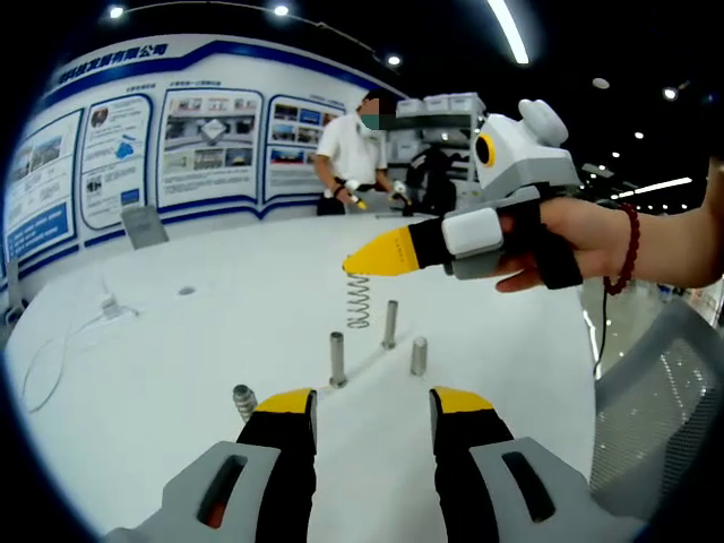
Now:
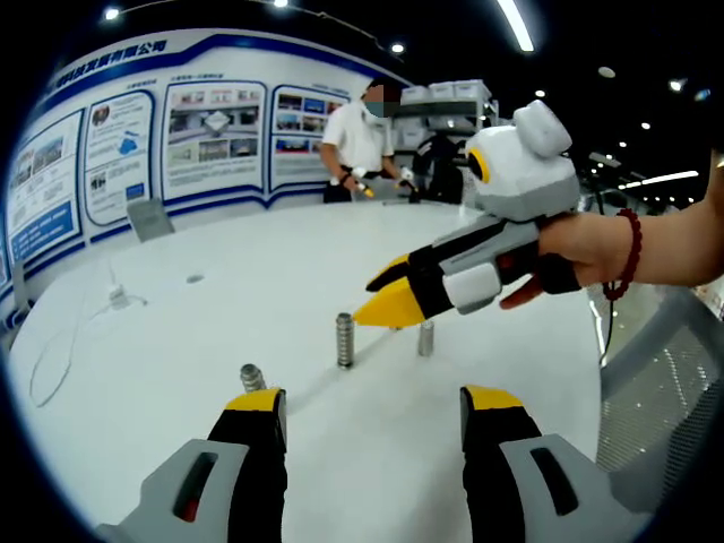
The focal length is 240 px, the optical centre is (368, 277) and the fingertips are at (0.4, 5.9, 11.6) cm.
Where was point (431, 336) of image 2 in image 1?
[424, 354]
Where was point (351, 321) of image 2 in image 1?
[342, 341]
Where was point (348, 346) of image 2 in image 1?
[341, 365]
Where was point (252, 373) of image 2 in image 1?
[245, 394]
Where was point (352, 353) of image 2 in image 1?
[344, 371]
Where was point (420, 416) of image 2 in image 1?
[409, 431]
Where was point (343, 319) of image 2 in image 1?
[335, 338]
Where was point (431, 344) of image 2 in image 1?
[424, 362]
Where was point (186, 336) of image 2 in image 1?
[179, 351]
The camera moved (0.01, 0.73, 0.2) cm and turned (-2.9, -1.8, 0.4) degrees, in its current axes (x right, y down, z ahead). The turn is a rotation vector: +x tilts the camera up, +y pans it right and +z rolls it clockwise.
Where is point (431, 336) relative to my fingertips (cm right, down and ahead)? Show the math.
In image 1: (424, 354)
Lens distortion: small
With the camera's turn undone = (424, 354) rotated by (2.9, 1.8, -0.4) degrees = (432, 341)
Disparity in y = 341 - 336 = 5 px, too small to triangulate
Depth ≈ 25.4 cm
Right of the camera ≈ 7.0 cm
Down from the camera ≈ 6.6 cm
From the fingertips = (right, down, depth) - fingertips = (7.0, 6.6, 25.4) - (0.4, 5.9, 11.6) = (6.6, 0.7, 13.8) cm
Between the fingers? no
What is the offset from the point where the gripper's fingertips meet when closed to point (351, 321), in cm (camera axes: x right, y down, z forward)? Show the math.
In image 1: (342, 341)
Lens distortion: small
With the camera's turn undone = (342, 341) rotated by (2.9, 1.8, -0.4) degrees = (350, 328)
Disparity in y = 328 - 321 = 7 px, too small to triangulate
Depth ≈ 20.0 cm
Right of the camera ≈ -1.5 cm
Down from the camera ≈ 3.8 cm
From the fingertips = (right, down, depth) - fingertips = (-1.5, 3.8, 20.0) - (0.4, 5.9, 11.6) = (-1.9, -2.1, 8.4) cm
Between the fingers? no
